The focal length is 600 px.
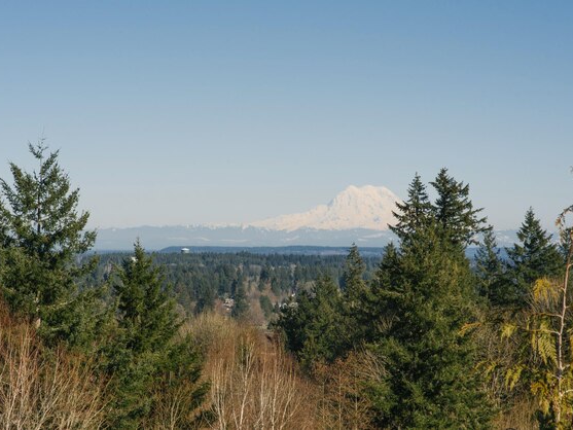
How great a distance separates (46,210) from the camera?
2529cm

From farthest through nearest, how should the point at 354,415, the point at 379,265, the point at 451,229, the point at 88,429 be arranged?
the point at 451,229 > the point at 379,265 > the point at 354,415 > the point at 88,429

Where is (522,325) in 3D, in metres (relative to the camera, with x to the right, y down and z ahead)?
(3.27, 1.53, 8.41)

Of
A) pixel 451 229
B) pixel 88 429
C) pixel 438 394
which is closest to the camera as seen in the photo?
pixel 88 429

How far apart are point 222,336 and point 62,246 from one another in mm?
41210

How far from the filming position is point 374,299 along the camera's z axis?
4345cm

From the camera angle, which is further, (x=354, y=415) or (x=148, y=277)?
(x=354, y=415)

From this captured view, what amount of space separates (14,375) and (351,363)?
29.0 metres

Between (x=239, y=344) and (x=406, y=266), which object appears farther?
(x=239, y=344)

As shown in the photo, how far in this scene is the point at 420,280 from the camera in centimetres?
2367

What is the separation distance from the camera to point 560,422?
752 centimetres

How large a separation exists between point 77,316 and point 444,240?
28.8 meters

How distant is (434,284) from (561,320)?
15942 millimetres

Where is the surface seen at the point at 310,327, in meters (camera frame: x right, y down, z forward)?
(2.59, 12.32, 65.92)

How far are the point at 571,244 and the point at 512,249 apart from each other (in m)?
59.6

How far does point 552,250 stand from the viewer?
61225 millimetres

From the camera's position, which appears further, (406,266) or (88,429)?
(406,266)

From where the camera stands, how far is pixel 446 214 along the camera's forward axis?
4947cm

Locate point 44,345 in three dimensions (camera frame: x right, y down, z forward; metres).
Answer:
(-9.44, 5.08, 23.38)

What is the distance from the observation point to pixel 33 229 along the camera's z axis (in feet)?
82.5

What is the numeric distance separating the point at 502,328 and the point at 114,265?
61.4 feet

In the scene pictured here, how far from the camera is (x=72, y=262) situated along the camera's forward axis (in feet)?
83.9

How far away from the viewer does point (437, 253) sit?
2531 cm
